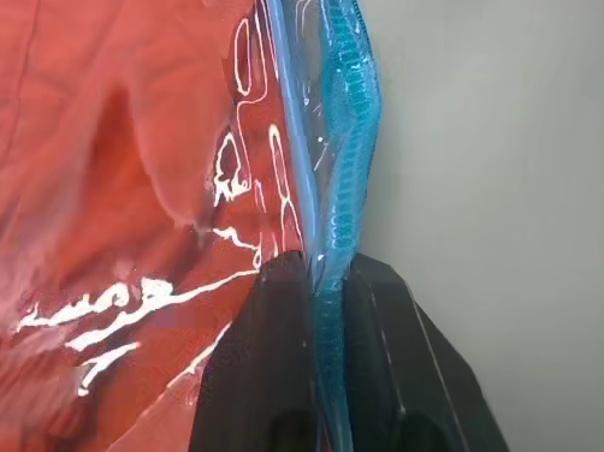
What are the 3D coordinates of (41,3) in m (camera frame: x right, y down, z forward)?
(-0.091, -0.078, 0.163)

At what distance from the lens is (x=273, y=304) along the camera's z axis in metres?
0.071

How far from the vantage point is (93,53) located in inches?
5.91

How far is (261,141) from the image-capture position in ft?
0.383

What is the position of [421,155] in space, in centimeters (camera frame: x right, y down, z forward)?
(3.0, -1.8, 12.1)

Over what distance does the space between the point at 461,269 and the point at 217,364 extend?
0.227 ft

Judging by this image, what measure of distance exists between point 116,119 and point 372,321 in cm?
10.4

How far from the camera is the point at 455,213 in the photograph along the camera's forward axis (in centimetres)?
11.7

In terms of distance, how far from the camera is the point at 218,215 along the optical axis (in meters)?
0.119

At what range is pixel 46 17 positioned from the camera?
161 millimetres

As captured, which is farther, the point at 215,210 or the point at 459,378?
the point at 215,210

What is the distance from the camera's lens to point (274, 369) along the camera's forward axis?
0.061 metres

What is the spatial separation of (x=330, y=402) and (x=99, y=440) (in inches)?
2.70

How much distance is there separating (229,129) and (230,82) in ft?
0.044

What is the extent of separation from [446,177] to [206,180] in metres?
0.061

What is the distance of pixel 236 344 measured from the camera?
0.068 m

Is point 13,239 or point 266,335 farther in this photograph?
point 13,239

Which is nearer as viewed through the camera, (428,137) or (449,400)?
(449,400)

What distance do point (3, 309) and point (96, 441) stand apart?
5.0 centimetres

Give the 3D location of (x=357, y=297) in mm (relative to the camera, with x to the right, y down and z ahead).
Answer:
(9, 11, 75)

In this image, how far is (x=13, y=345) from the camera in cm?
12.6
